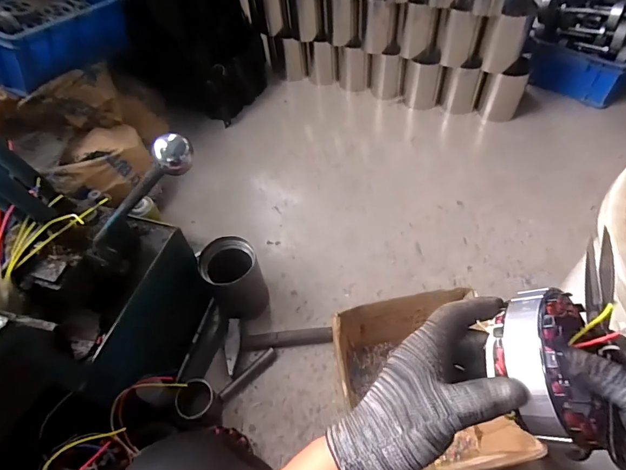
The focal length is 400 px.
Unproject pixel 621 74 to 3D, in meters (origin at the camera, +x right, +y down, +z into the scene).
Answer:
(0.902, -0.468, 1.178)

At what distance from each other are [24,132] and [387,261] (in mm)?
982

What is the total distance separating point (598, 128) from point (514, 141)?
248mm

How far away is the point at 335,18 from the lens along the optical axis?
1256 millimetres

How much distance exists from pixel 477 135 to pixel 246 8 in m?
0.883

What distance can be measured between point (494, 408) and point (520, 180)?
3.325 ft

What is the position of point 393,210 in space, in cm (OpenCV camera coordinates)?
(21.9, -6.5, 108.9)

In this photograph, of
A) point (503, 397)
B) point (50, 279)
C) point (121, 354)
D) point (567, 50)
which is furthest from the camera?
point (567, 50)

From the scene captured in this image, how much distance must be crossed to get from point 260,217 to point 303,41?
2.176 feet

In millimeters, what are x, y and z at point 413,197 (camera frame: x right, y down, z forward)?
(278, -103, 1116)

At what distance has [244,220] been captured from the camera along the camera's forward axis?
110.1 cm

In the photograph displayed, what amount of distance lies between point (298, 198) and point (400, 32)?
58.6cm

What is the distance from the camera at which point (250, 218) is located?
3.614ft

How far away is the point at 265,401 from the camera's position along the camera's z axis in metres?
0.817

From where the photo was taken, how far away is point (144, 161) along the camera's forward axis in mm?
1078

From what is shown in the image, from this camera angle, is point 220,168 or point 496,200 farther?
point 220,168

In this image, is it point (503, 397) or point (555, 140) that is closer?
point (503, 397)

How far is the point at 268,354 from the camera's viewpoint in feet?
2.835

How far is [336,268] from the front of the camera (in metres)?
1.002

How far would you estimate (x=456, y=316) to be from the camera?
1.066 ft

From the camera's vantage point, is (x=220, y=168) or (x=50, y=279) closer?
(x=50, y=279)

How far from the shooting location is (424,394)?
10.88 inches

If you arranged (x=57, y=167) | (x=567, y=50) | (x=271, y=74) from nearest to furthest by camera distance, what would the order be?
1. (x=57, y=167)
2. (x=567, y=50)
3. (x=271, y=74)
